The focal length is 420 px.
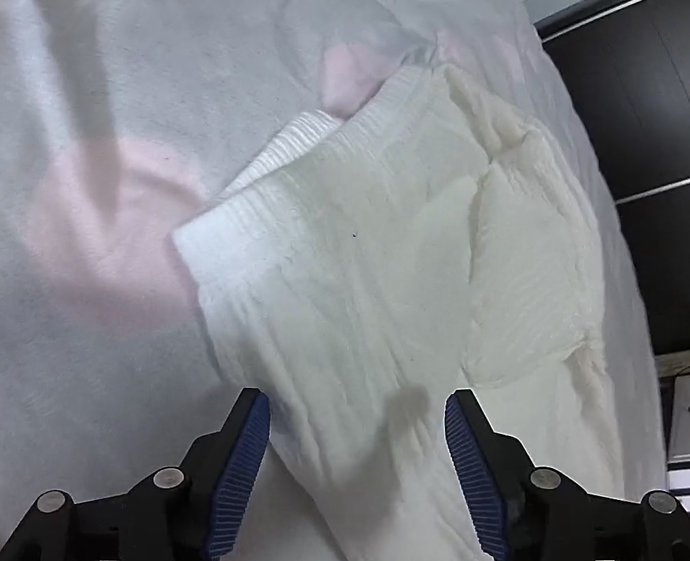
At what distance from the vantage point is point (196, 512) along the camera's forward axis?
0.225 ft

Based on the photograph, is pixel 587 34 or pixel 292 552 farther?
pixel 587 34

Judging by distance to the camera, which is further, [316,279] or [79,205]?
[316,279]

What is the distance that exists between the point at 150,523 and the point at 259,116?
0.14m

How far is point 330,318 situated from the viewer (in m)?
0.15

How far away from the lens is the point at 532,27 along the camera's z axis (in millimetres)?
511

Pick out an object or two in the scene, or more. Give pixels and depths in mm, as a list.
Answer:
- long white crinkled garment [397, 263]: 180 mm

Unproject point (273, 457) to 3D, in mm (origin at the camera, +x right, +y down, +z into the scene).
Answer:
(-24, 58, 130)

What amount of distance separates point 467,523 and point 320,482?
0.325ft

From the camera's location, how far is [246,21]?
162mm

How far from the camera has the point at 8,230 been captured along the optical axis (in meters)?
0.09

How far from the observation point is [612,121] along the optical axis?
1209mm

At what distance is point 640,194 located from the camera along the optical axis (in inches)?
48.31

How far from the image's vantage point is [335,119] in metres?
0.18

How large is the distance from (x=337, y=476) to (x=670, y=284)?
163.4 cm

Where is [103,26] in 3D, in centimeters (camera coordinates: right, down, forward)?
(-9.1, -9.5, 11.7)

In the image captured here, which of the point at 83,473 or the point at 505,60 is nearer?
the point at 83,473

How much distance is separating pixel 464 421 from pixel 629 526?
5.3cm
